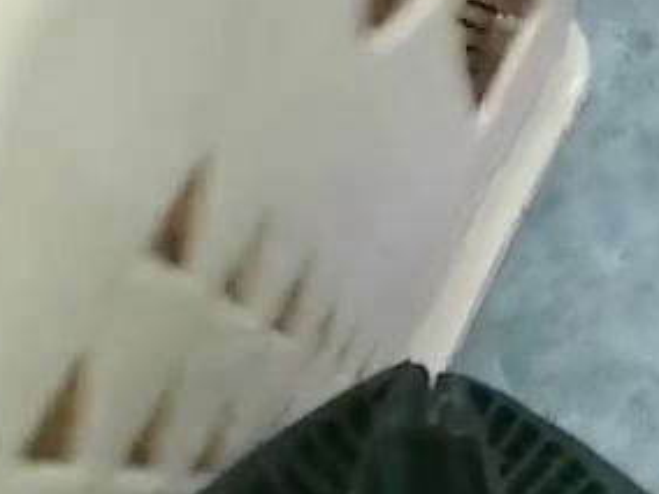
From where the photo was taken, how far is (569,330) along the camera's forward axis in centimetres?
19.8

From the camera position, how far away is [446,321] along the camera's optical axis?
0.20 meters

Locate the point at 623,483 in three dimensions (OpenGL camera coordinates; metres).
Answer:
(0.029, -0.024, -0.102)

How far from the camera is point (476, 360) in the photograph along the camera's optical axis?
0.20 m

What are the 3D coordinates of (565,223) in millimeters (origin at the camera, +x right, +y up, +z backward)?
(47, 5, -205)

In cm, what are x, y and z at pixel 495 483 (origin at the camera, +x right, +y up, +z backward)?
(1.6, -2.4, -10.4)

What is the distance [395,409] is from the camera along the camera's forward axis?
0.12 metres

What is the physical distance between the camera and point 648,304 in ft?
0.64

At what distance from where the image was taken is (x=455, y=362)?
202 millimetres

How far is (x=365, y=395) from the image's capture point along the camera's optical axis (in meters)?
0.12

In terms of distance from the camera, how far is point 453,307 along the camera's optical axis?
0.20 metres

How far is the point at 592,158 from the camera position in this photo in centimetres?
20.7
